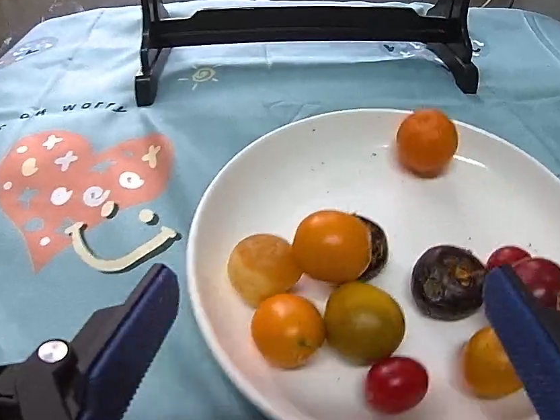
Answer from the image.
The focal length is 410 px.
Q: What's the camera's distance to the white plate?
A: The white plate appears at a camera distance of 291 mm.
Q: Not the length, the width: how wide is the orange seen at (x=428, y=140)?
A: To fit around the orange seen at (x=428, y=140), the fingers should spread 48 mm.
Q: Guess how far the orange seen at (x=428, y=140) is from the lens.
A: Measured from the camera, the orange seen at (x=428, y=140) is 288 mm away.
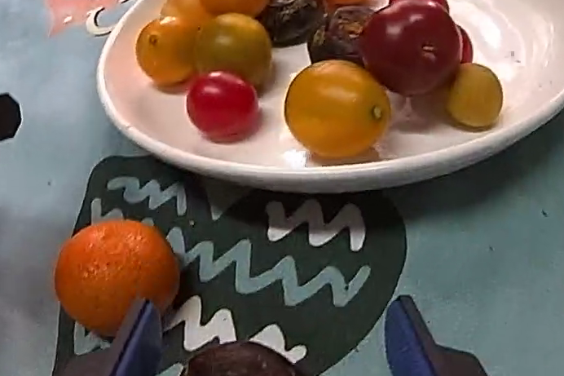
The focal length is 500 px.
Q: What's the camera's distance to the white plate?
A: The white plate appears at a camera distance of 240 mm.
Q: Not the length, the width: how wide is the red tomato seen at (x=222, y=99)?
A: To fit around the red tomato seen at (x=222, y=99), the fingers should spread 31 mm.
Q: Guess how far the red tomato seen at (x=222, y=99) is from the lens.
A: Measured from the camera, the red tomato seen at (x=222, y=99) is 209 mm away.
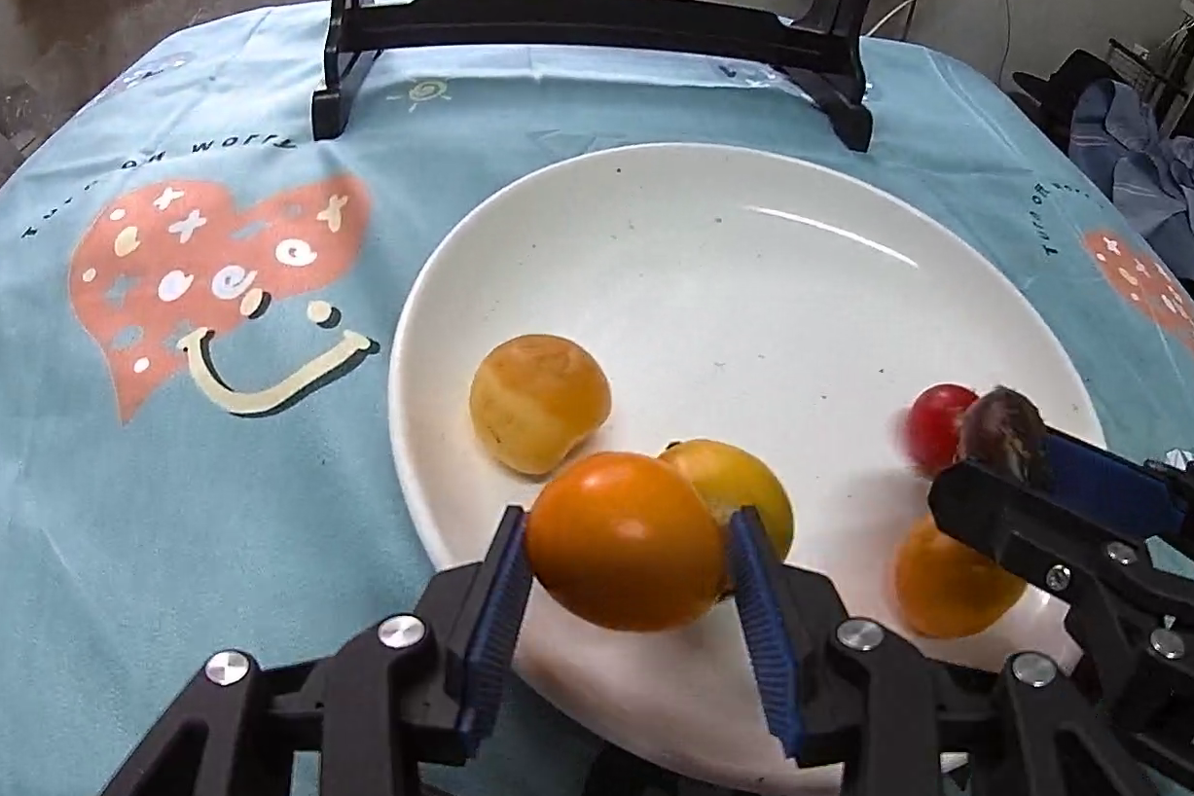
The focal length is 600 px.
Q: What's the camera's distance to the small orange fruit seen at (x=621, y=538)?
A: The small orange fruit seen at (x=621, y=538) appears at a camera distance of 98 mm.
Q: Not the length, the width: how wide is the small orange fruit seen at (x=621, y=538)?
A: To fit around the small orange fruit seen at (x=621, y=538), the fingers should spread 36 mm.
Q: Guess how far the red tomato seen at (x=940, y=406) is from the lens.
A: Measured from the camera, the red tomato seen at (x=940, y=406) is 183 mm away.
